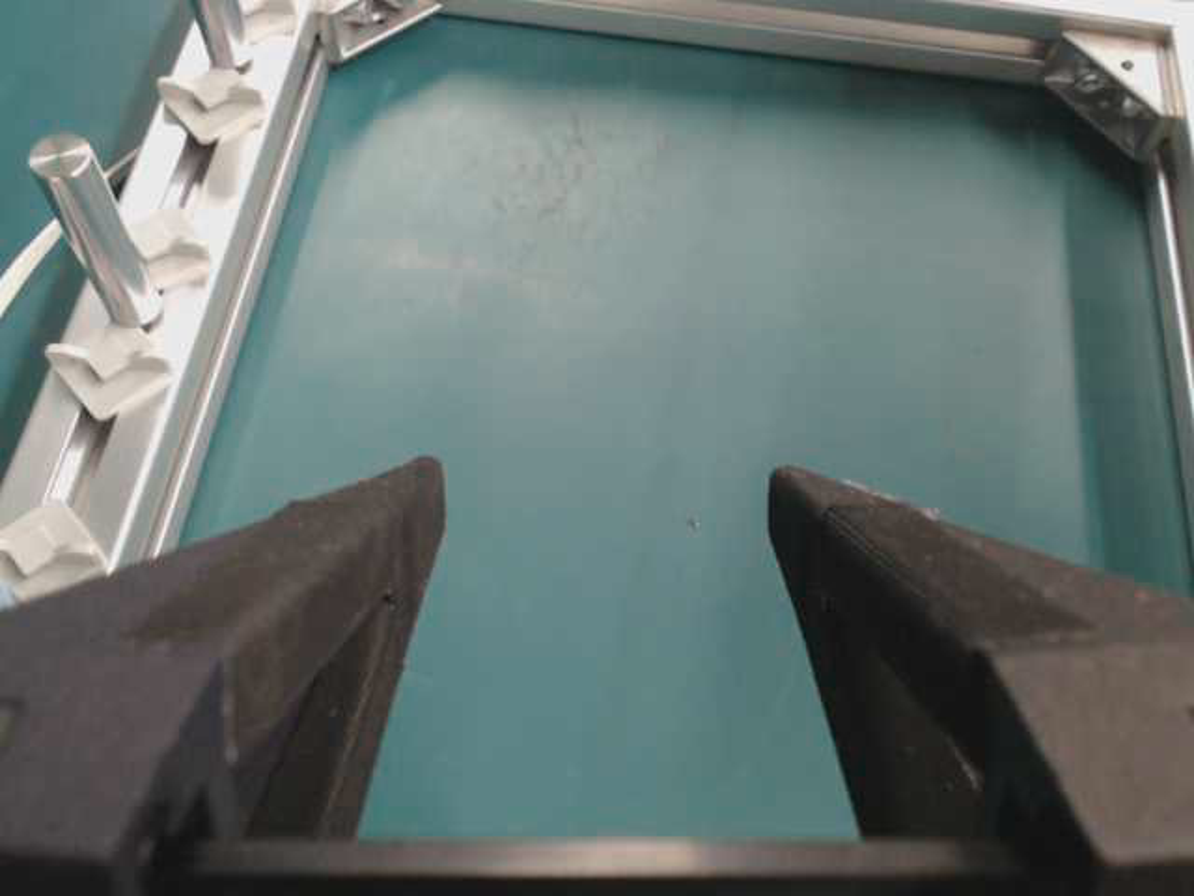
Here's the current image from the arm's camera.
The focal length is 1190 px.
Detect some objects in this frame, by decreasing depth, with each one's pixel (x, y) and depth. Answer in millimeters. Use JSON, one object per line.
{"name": "white plastic bracket", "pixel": [217, 105], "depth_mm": 302}
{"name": "white plastic bracket", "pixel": [172, 252], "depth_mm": 281}
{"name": "white plastic bracket", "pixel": [114, 370], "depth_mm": 263}
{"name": "aluminum frame", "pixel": [131, 480], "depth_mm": 255}
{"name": "white plastic bracket", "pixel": [47, 549], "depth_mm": 241}
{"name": "silver metal cylinder", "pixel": [71, 178], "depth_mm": 231}

